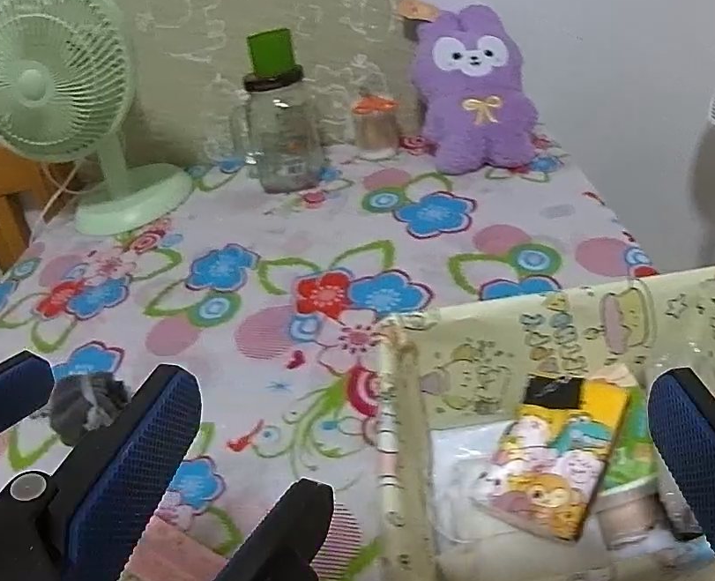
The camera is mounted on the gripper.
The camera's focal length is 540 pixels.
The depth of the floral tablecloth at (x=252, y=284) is 19.4 in.
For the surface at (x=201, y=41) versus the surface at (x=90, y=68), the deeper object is the surface at (x=201, y=41).
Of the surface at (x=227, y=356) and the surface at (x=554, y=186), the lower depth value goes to the surface at (x=227, y=356).
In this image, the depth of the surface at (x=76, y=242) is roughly 24.6 in.
